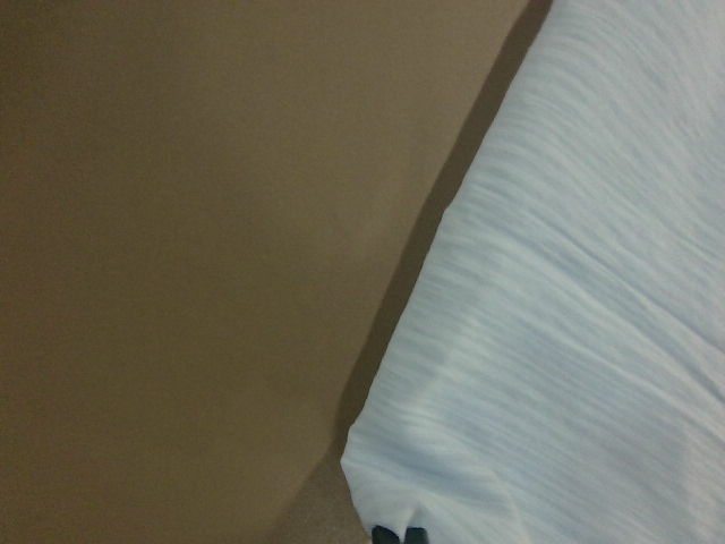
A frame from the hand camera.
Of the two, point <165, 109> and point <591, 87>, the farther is point <591, 87>.
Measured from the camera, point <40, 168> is 15 cm away.
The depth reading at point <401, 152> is 17 cm.
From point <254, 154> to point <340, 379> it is 7 cm.
